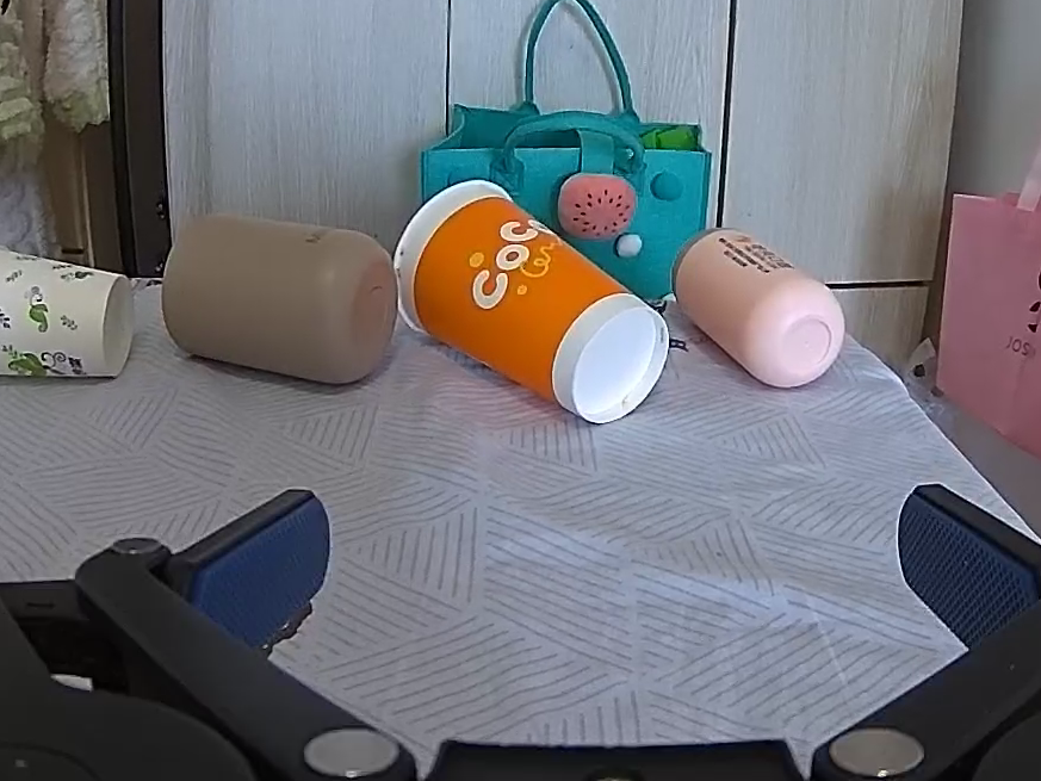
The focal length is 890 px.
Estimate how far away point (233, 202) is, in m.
0.989
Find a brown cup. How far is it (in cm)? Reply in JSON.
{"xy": [298, 301], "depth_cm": 38.2}
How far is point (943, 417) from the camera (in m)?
1.076
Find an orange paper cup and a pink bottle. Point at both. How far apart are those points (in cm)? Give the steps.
Orange paper cup: at (483, 274), depth ~ 41.1 cm
Pink bottle: at (775, 317), depth ~ 42.4 cm
Difference across the image ~ 14.0 cm
Depth difference = 42.4 - 41.1 = 1.3 cm
Total distance = sqrt(difference across the image**2 + depth difference**2) = sqrt(14.0**2 + 1.3**2) = 14.1 cm
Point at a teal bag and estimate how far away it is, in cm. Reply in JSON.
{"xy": [615, 183], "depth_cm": 85.3}
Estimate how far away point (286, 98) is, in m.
0.966
